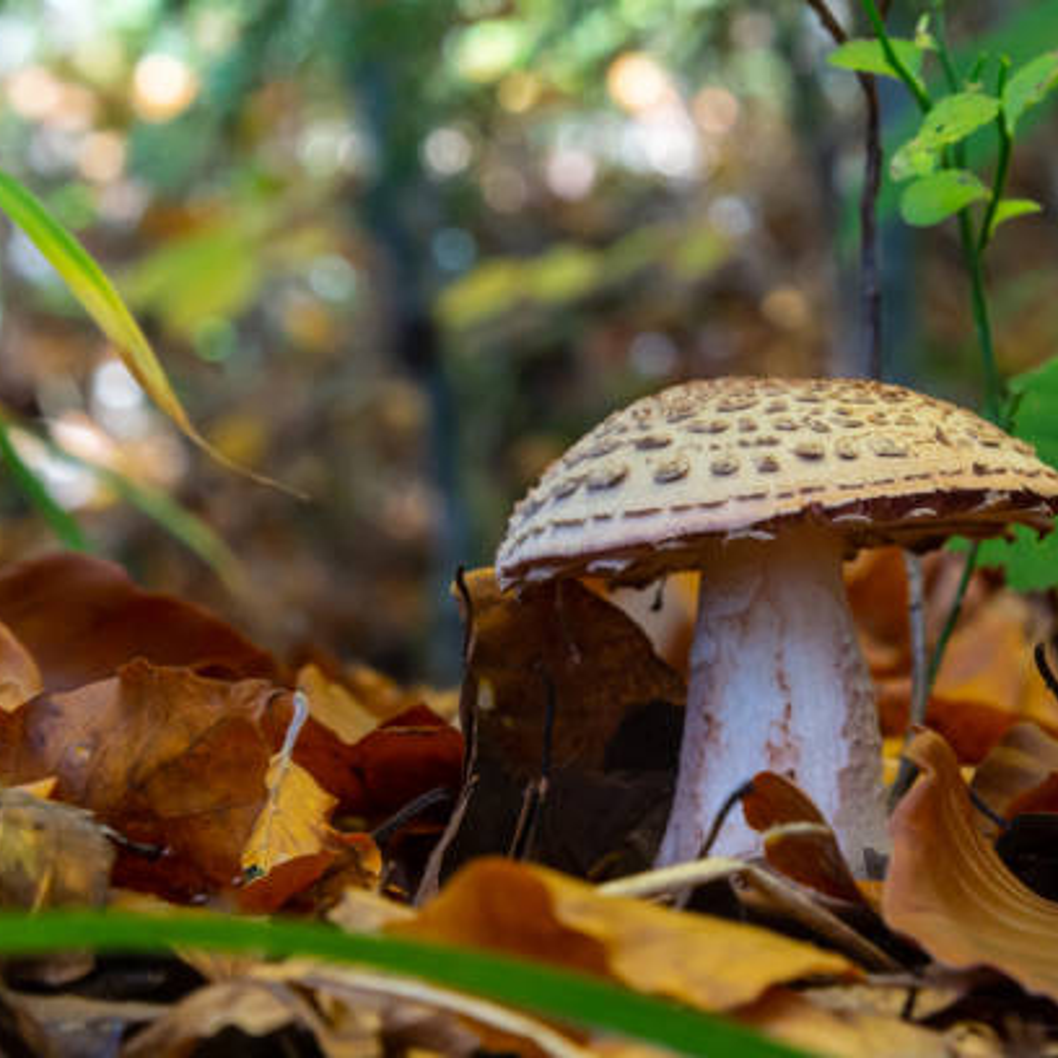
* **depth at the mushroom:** 36 centimeters
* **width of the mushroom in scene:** 9 centimeters
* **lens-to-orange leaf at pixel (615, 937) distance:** 26 centimeters
